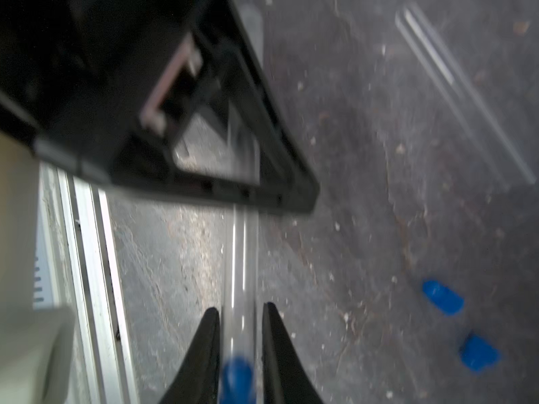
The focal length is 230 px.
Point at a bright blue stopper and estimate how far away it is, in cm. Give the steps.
Pixel: (480, 355)
Endpoints: (467, 366), (487, 342)
Span in the image = sqrt((487 - 467)^2 + (366 - 342)^2) = 31 px
Real span ≈ 2.2 cm
Distance = focal length * real span / span in the image = 230 * 2.2 / 31 = 16.3 cm
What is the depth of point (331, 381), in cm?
19.3
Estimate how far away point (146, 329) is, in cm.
23.1
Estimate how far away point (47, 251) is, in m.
0.256
